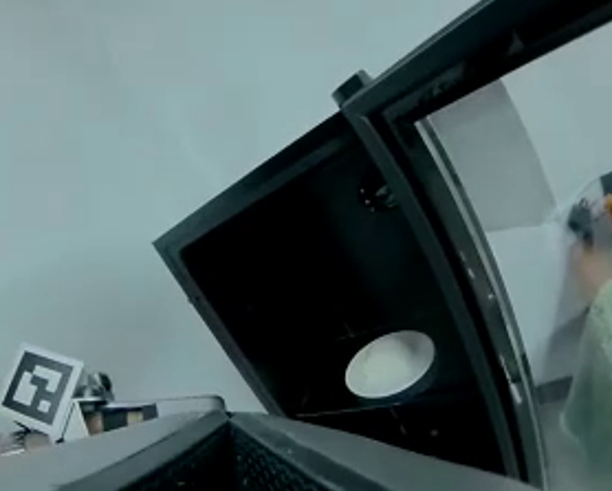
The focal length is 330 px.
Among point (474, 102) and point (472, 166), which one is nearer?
point (474, 102)

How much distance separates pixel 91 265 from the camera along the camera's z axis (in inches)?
26.15

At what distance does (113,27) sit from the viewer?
0.819 meters

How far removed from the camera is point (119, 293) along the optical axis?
70.0cm

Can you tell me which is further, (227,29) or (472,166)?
(227,29)

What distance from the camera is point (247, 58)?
2.554ft

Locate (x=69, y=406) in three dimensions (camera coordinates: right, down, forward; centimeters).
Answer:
(-17.6, 12.6, 19.7)

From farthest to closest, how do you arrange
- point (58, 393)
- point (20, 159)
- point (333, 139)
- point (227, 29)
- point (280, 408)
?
point (227, 29) → point (20, 159) → point (280, 408) → point (333, 139) → point (58, 393)

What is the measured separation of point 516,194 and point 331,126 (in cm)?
17.9

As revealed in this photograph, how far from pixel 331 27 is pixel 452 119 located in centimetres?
61.4

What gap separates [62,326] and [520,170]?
30.21 inches

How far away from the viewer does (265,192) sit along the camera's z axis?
1.275 ft

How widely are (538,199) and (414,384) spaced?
0.325 metres

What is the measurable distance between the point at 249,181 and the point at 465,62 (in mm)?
262

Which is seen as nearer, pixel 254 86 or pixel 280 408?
pixel 280 408

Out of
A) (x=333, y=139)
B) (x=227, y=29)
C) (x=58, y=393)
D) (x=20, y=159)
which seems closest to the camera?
(x=58, y=393)

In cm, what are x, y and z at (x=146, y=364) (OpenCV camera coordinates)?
(-36.5, 28.3, 68.9)

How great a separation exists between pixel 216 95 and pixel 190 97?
0.281ft

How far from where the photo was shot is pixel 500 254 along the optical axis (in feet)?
0.914

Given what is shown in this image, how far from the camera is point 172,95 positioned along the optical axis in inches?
33.93

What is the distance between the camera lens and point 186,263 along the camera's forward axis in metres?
0.467

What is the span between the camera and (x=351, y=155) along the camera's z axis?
36.2cm

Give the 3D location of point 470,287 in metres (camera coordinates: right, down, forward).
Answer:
(0.145, 0.036, 0.288)
